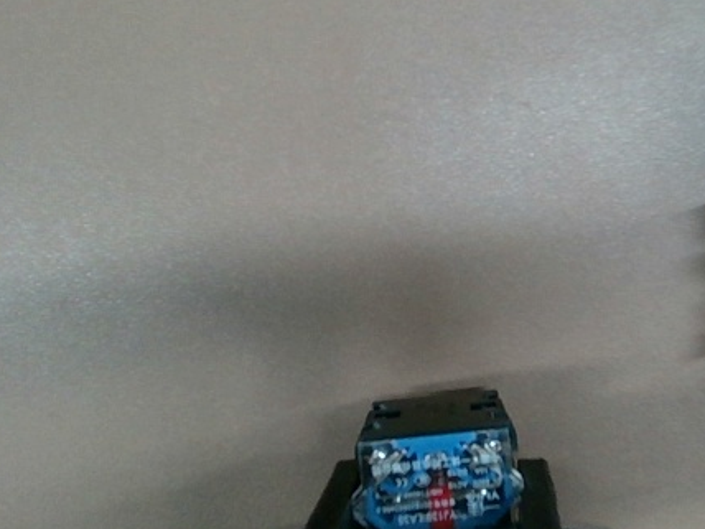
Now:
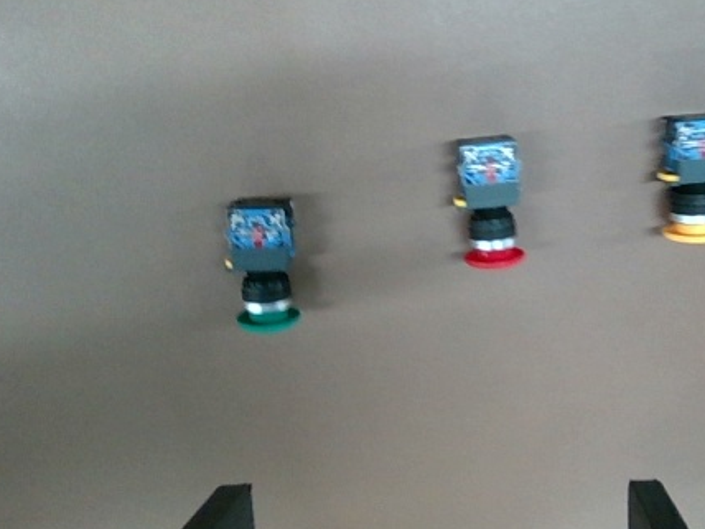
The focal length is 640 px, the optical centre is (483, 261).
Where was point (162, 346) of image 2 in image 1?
out of view
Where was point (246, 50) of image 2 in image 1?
[244, 31]
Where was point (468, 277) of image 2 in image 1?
out of view
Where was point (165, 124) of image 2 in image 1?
[72, 207]
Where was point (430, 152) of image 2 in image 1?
[659, 232]
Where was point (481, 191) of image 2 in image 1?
out of view
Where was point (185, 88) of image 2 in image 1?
[114, 124]
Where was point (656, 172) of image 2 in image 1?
out of view
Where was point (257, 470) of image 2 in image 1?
out of view
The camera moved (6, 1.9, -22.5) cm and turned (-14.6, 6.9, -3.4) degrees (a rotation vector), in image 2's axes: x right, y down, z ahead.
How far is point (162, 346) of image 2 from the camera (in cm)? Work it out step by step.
Match in image 1: out of view, so can't triangulate
Depth by eye ≈ 41.6 cm
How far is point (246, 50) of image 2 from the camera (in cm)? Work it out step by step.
Match in image 1: (244, 31)
Lens distortion: small
Corrected for the turn = (244, 31) rotated by (14.6, -6.9, 3.4) degrees = (130, -219)
Parallax in y = -219 − 50 = -269 px
Pixels from centre = -219 − 261 = -480 px
Depth = (focal length × move down − pixels from centre × move ahead) / parallax = (640 × 1.9 − (-480) × (-22.5)) / (-269) = (1216 − 10800) / (-269) = -9584 / (-269) = 35.6 cm
